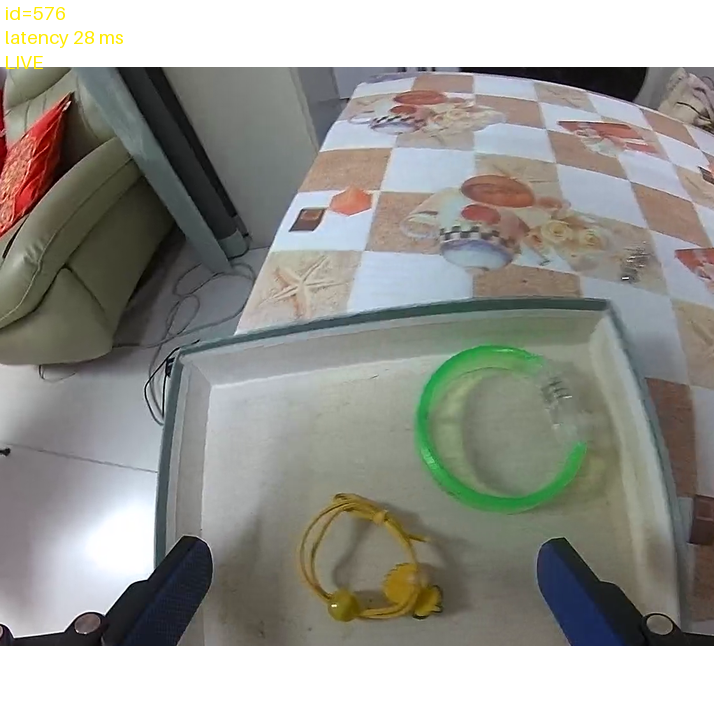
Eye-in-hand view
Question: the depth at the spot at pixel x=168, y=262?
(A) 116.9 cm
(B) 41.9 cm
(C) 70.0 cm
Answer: A

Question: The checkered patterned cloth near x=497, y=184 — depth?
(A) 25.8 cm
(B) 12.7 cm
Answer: A

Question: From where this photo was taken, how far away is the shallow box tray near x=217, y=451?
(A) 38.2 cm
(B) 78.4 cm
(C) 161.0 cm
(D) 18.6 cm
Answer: D

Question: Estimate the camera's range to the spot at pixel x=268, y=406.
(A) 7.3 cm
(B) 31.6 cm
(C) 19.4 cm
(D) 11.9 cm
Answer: C

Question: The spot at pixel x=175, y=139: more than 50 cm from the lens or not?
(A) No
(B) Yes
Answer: B

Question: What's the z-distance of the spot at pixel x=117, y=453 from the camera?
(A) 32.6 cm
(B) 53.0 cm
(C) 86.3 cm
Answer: C

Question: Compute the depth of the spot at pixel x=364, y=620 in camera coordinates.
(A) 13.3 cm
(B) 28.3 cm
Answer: A

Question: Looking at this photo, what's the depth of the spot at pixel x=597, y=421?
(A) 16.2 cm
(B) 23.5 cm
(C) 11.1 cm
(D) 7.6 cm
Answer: A

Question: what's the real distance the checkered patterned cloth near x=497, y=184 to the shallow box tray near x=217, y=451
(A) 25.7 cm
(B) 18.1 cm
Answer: A

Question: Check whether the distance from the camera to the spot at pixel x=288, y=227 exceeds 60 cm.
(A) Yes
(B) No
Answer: B

